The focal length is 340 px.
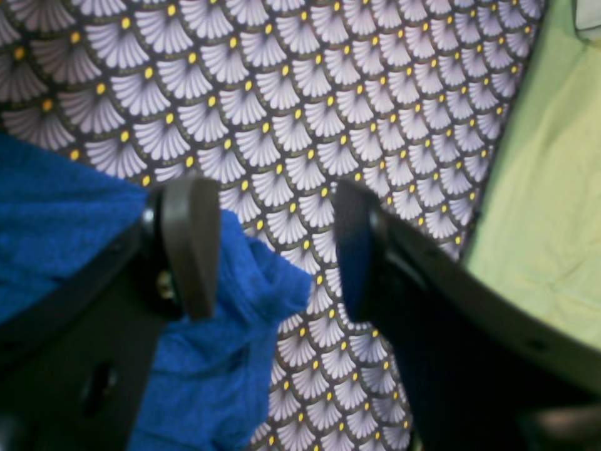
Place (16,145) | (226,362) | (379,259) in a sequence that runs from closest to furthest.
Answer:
(379,259) → (16,145) → (226,362)

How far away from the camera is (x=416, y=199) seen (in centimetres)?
28.5

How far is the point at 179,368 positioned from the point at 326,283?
0.115 meters

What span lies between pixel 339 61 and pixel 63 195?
196 mm

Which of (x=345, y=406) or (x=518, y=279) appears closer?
(x=345, y=406)

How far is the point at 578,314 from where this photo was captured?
1.298ft

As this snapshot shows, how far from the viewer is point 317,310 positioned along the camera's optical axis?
0.837 ft

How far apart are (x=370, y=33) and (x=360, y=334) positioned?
0.226 meters

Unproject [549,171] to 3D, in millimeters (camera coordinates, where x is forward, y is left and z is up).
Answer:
(347, -239, 52)

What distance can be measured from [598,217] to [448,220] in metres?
0.228

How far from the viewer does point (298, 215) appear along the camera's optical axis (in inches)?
9.43

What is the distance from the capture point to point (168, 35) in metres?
0.194

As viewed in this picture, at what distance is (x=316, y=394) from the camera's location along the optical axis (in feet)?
0.847

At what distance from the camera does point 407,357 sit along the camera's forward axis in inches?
3.27

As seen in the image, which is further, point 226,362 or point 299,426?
point 299,426

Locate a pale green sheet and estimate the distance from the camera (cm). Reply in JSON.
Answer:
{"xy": [582, 206], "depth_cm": 38.2}

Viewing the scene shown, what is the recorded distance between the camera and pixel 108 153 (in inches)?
7.25

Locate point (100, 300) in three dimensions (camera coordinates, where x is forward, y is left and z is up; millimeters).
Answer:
(68, 41, -15)
